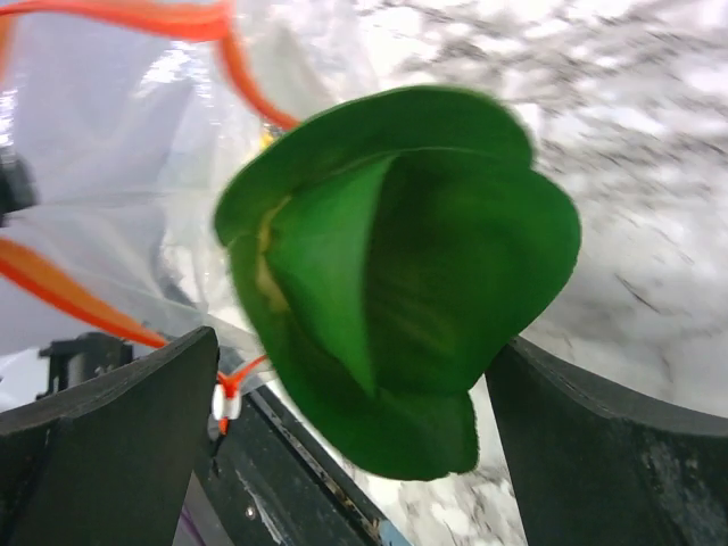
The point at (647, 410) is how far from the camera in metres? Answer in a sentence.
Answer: The camera is 0.075 m from the point at (647, 410).
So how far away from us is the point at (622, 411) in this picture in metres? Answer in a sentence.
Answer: It's roughly 0.074 m from the lens.
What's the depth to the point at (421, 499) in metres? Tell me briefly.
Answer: Estimated at 0.276 m.
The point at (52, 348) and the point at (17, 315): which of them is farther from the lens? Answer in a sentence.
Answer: The point at (17, 315) is further away.
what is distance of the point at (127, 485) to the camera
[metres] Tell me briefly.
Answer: Depth: 0.089 m.
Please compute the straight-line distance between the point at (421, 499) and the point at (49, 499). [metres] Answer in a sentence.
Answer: It comes to 0.247 m.
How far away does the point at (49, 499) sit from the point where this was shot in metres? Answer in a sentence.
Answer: It's about 0.068 m away.
